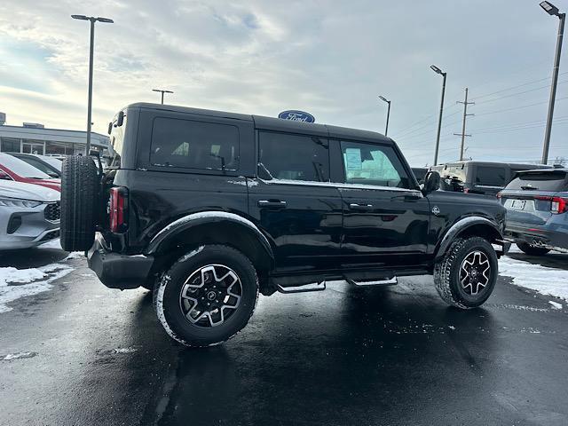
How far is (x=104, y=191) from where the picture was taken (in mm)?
3572

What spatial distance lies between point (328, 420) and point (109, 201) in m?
2.41

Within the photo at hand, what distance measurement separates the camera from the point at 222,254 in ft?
11.2

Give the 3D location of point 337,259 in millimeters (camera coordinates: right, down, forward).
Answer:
(534, 463, 4004)

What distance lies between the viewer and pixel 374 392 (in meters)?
2.80

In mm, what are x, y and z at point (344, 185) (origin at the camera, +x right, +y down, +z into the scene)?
(606, -270, 4020)

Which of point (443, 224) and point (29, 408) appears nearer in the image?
point (29, 408)

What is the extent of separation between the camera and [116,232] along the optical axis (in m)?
3.21

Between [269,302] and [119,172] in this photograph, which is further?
[269,302]

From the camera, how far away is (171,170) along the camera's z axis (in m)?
3.34

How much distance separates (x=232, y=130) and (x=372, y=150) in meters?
1.59

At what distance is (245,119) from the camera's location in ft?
12.3

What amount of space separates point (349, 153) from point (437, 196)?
118 cm

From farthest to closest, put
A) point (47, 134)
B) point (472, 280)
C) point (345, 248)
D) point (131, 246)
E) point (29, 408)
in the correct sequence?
point (47, 134), point (472, 280), point (345, 248), point (131, 246), point (29, 408)

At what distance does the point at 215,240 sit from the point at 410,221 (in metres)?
2.12

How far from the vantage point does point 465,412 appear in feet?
8.50

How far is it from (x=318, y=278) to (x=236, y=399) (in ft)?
5.17

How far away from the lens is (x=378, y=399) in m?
2.71

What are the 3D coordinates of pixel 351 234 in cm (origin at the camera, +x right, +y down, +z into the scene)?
(67, 22, 400)

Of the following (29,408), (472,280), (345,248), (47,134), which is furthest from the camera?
(47,134)

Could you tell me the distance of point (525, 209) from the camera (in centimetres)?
720

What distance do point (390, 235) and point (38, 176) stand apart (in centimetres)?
697

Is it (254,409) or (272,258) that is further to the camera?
(272,258)
